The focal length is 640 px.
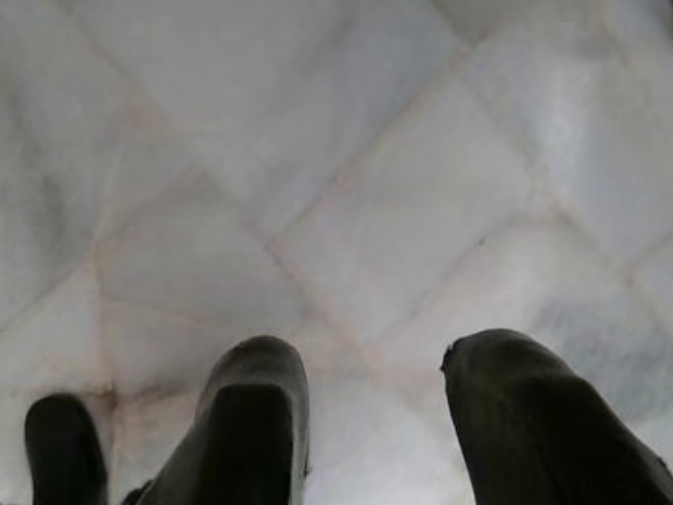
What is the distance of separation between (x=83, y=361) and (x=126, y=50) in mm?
323

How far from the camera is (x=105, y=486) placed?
1.990 ft

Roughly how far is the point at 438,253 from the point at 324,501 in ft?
0.909

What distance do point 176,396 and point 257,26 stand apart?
38.9cm

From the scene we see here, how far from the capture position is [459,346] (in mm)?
107

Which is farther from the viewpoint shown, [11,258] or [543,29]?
[543,29]

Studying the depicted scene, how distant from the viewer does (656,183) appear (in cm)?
69.7

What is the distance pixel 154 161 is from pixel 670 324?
0.558 metres

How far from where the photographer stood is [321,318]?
2.139 ft

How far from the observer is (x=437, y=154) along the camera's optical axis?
67.8cm

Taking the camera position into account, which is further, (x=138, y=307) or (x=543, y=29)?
(x=543, y=29)

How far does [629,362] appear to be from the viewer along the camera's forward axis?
67.8 cm

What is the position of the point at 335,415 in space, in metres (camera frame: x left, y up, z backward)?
(0.001, -0.165, -0.643)

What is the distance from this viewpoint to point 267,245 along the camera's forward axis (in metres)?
0.654

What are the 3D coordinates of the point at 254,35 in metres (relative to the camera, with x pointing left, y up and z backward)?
(0.086, 0.223, -0.672)

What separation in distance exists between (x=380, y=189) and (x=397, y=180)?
2.1cm

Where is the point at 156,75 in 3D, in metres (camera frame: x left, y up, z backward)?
(0.186, 0.182, -0.660)

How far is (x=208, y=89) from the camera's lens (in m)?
0.663

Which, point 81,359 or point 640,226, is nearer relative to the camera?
point 81,359

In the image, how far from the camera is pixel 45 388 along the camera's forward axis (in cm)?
62.1

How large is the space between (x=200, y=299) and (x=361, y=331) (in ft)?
0.546
